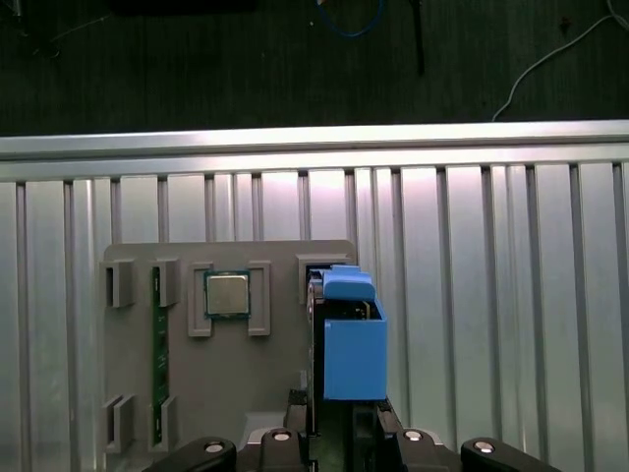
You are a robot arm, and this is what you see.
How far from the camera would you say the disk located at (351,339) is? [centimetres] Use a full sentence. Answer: From the lens, the disk located at (351,339) is about 12.1 cm away.
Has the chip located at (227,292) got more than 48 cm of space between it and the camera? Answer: No
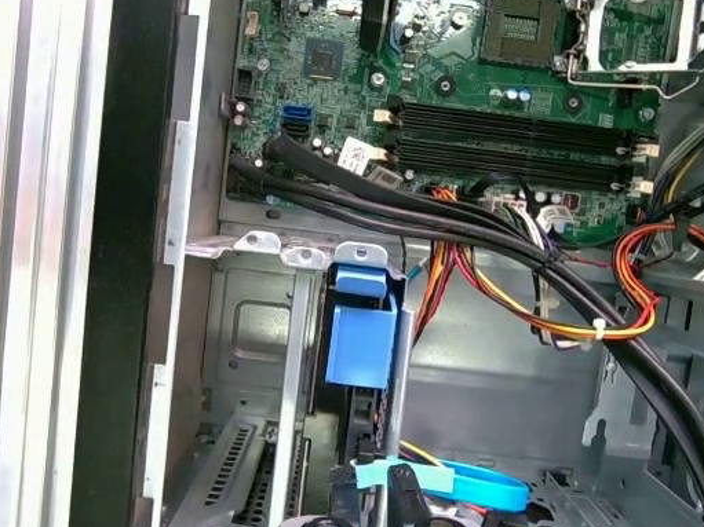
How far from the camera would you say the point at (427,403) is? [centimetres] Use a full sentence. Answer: From the lens, the point at (427,403) is about 34.5 cm away.
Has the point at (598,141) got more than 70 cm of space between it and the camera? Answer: No
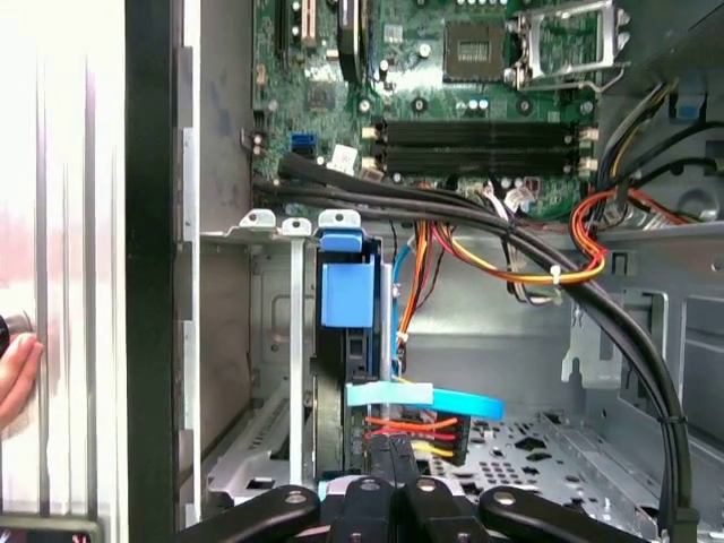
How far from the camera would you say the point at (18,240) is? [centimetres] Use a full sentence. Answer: From the lens, the point at (18,240) is about 35.4 cm away.
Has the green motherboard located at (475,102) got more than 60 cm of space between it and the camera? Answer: No
